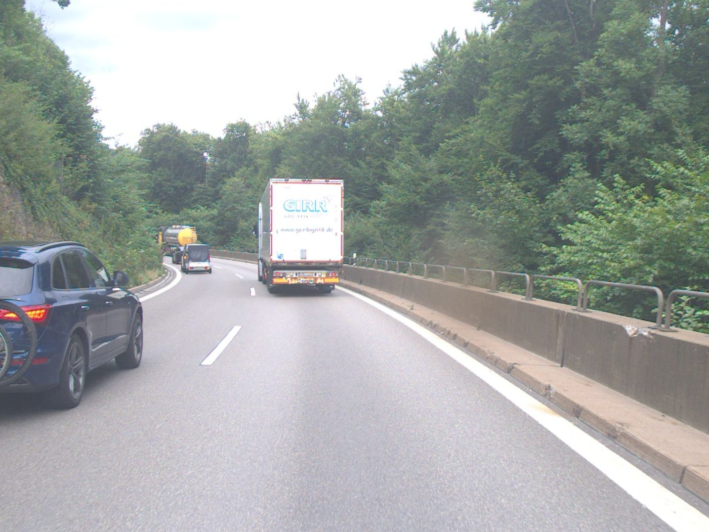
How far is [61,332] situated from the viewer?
298 inches

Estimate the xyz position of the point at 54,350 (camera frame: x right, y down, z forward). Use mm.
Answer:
(-2734, 732, 7347)

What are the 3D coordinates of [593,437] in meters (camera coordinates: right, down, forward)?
(2.02, 1.38, 6.74)

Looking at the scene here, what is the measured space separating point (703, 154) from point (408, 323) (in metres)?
13.7

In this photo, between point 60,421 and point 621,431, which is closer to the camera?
point 621,431

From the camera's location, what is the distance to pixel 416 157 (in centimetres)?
6032

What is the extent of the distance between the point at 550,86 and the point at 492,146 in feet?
27.2

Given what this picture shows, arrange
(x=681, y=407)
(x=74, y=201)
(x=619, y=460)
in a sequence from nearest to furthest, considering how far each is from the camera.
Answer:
(x=619, y=460), (x=681, y=407), (x=74, y=201)

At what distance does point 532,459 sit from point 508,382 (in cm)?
357

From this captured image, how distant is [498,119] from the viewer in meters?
41.9

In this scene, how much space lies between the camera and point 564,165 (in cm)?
3429

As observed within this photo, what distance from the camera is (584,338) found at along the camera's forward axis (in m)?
9.80

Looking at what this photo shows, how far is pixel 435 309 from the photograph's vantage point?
784 inches

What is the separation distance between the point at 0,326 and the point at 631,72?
25540mm

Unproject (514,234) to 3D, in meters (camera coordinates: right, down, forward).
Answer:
(6.18, -1.17, 30.66)

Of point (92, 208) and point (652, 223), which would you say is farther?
point (92, 208)

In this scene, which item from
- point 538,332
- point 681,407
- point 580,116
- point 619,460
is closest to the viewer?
point 619,460

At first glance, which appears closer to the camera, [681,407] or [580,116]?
[681,407]

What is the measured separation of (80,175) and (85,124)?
354cm

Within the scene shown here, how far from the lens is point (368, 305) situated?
2308 centimetres

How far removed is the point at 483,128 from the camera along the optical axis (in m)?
43.3

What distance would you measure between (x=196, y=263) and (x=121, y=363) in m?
43.4

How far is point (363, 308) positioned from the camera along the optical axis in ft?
72.7
